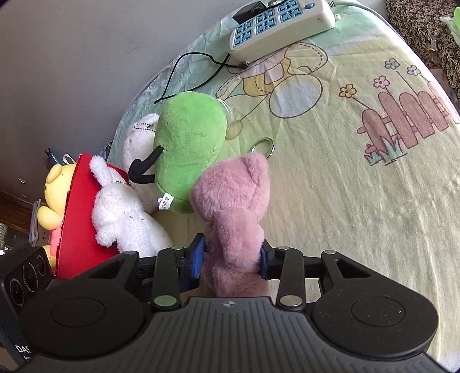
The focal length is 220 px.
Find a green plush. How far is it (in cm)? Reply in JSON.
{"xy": [189, 149], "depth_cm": 20.5}
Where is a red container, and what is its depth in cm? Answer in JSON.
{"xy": [77, 217], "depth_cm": 24.0}
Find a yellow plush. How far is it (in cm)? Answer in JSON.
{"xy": [54, 195], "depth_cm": 23.1}
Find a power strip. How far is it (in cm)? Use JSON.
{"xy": [282, 25], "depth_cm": 21.5}
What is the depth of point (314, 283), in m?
0.13
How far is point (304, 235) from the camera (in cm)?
15.6
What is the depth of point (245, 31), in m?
0.27
